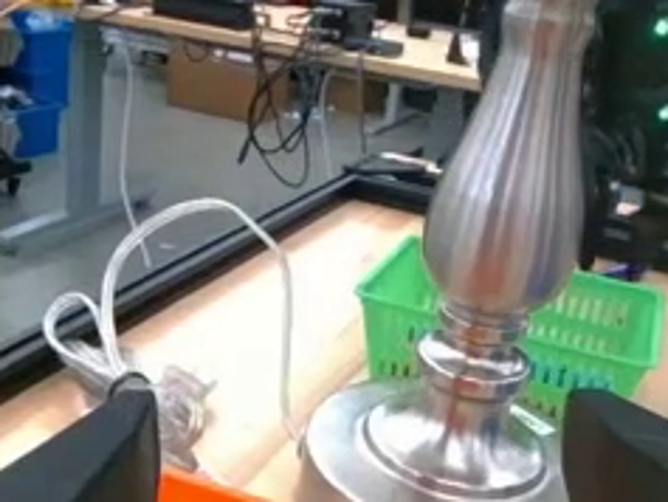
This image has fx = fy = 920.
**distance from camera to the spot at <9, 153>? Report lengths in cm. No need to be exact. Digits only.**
292

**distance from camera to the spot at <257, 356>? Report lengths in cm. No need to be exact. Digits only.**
51

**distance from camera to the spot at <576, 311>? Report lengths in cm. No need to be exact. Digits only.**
54

